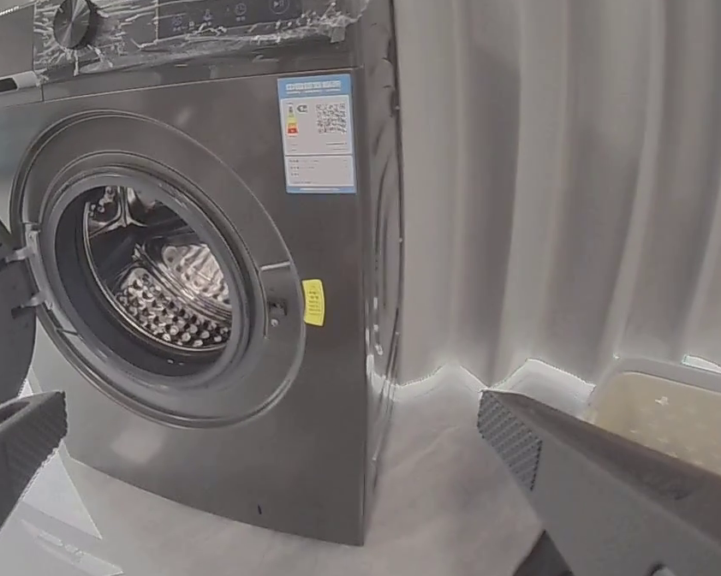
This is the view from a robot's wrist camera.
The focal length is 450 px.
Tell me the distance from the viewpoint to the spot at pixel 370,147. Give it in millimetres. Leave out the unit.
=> 401
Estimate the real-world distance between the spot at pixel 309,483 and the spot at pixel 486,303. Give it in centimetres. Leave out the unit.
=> 52
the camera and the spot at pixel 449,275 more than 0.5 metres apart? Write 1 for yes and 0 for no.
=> 1
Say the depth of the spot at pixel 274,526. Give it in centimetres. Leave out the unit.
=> 71
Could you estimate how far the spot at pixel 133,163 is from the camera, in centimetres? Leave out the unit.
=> 44
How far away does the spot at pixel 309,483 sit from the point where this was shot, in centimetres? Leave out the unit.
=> 63
